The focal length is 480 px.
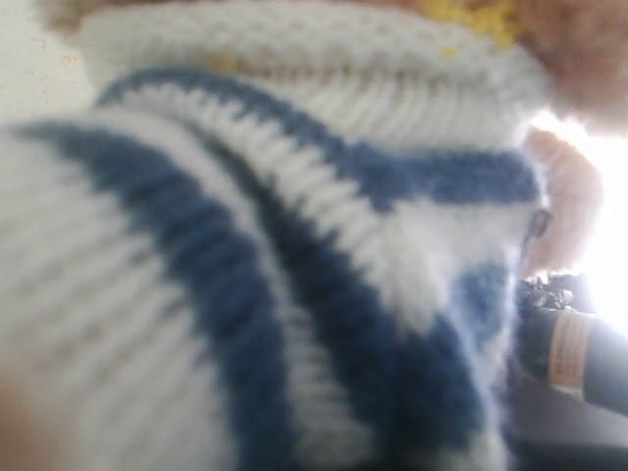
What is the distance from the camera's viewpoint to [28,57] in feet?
1.142

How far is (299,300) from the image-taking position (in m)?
0.063

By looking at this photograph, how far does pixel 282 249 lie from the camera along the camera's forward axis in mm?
63

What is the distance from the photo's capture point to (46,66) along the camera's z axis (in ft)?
1.182

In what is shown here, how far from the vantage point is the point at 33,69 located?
348 millimetres

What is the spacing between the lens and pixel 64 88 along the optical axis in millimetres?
367
